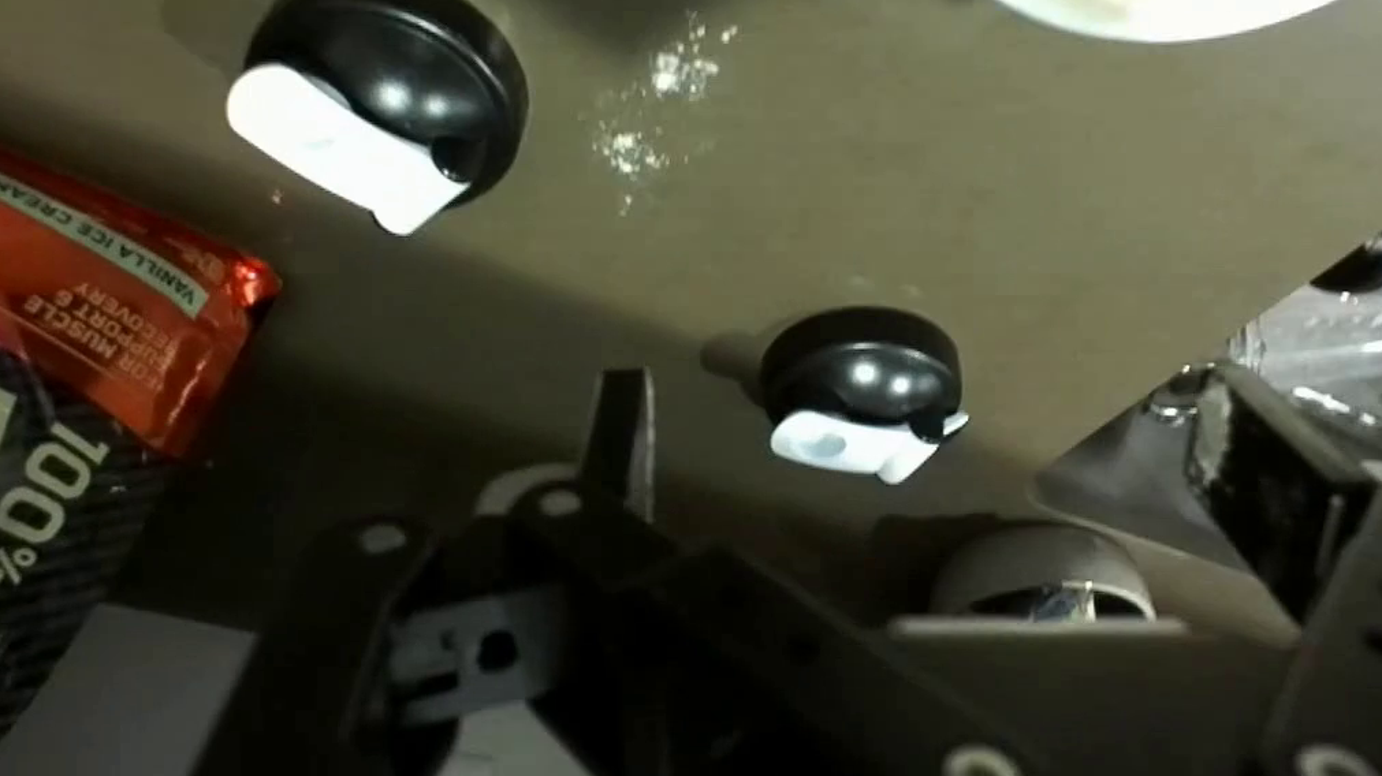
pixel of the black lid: column 861, row 350
